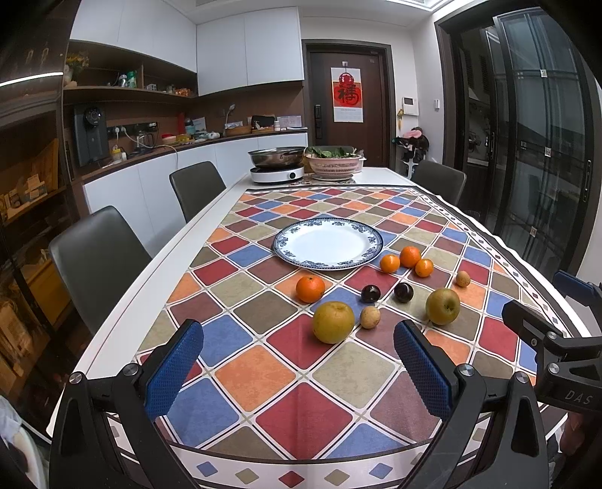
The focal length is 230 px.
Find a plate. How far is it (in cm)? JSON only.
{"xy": [320, 243], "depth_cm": 46.2}
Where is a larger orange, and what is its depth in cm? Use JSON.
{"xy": [410, 255], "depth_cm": 36.0}
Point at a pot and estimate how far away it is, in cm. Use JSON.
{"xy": [291, 155], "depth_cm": 89.4}
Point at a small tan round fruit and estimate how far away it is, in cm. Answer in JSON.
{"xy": [371, 315], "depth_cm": 26.1}
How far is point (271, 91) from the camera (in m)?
1.89
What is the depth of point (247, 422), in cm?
17.3
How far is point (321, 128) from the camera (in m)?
2.25
